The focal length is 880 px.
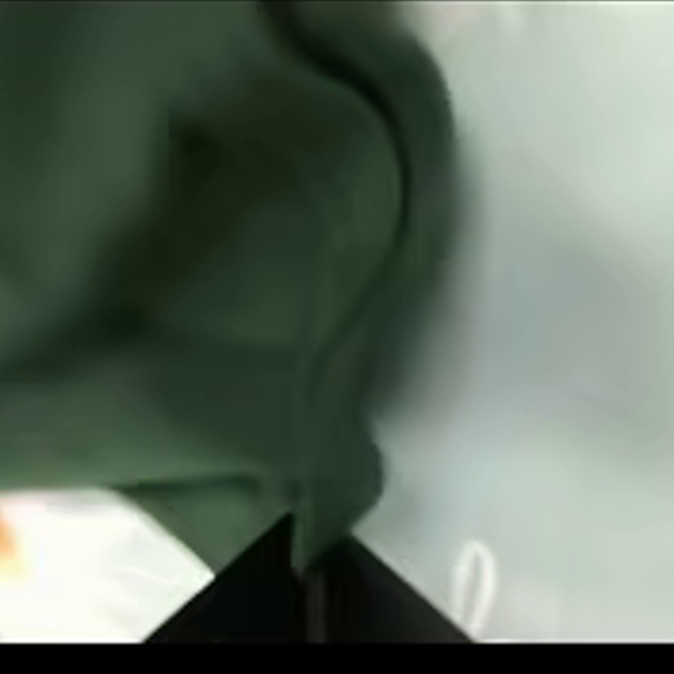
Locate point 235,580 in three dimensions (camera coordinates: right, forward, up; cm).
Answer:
(-1.8, 15.3, -4.3)

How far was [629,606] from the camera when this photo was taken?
16.4cm

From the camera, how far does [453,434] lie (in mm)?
170

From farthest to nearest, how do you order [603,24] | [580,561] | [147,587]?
[147,587] > [580,561] > [603,24]

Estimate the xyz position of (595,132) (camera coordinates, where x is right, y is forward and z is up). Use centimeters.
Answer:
(3.7, 13.0, 3.0)

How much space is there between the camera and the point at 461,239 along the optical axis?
0.498 ft

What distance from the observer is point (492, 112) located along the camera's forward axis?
13.7cm

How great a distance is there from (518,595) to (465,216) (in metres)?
0.079

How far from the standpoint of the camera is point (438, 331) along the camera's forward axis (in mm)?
163

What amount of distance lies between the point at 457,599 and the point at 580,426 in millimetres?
59

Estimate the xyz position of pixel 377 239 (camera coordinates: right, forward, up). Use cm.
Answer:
(0.7, 16.2, 1.8)

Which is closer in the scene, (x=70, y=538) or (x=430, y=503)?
(x=430, y=503)

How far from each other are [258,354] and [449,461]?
4.7 cm

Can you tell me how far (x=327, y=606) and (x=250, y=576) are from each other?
0.054 feet

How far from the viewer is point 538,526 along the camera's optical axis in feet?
0.545

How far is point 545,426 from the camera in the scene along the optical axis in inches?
6.12

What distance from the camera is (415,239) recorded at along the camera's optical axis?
15.8cm

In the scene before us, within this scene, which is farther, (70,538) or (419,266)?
(70,538)

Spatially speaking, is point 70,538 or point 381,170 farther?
point 70,538

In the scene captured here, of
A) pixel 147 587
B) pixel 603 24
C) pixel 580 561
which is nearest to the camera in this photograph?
pixel 603 24

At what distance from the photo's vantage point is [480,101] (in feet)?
0.452

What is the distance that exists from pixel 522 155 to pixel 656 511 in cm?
6.5
